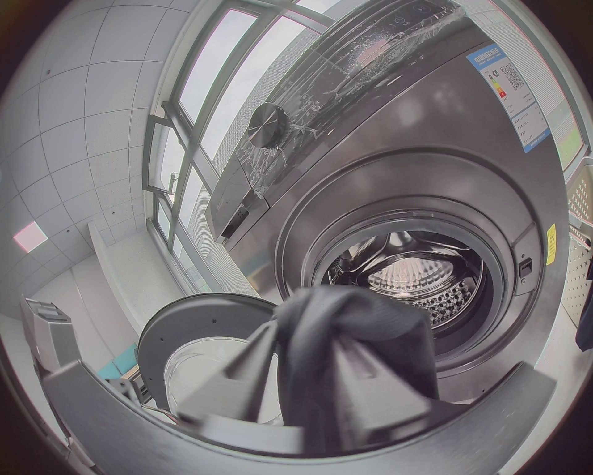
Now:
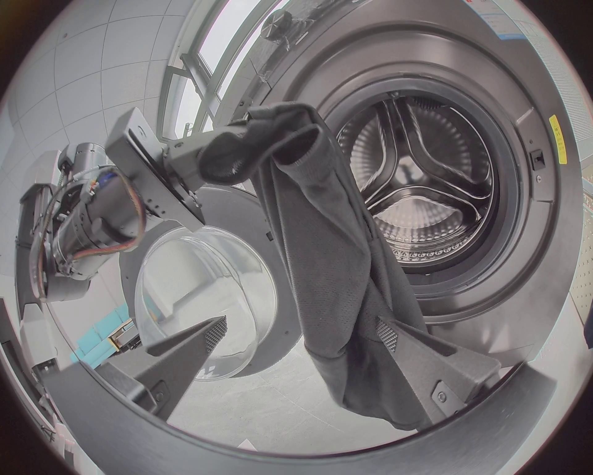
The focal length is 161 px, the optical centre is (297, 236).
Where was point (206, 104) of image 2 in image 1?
[189, 156]
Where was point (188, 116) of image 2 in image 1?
[173, 165]
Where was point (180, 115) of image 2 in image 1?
[165, 164]
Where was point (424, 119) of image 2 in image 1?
hidden
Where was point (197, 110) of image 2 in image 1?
[181, 161]
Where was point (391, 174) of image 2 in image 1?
[385, 240]
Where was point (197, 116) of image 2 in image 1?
[182, 167]
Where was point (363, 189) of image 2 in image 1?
[359, 252]
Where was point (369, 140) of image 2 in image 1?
hidden
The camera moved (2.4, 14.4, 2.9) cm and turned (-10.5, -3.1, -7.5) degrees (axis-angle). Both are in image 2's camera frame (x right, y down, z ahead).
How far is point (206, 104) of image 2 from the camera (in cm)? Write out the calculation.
In image 1: (189, 156)
Lens distortion: too large to triangulate
Depth by eye ≈ 120.6 cm
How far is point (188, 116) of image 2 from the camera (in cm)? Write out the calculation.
In image 1: (173, 165)
Lens distortion: too large to triangulate
Depth by eye ≈ 161.0 cm
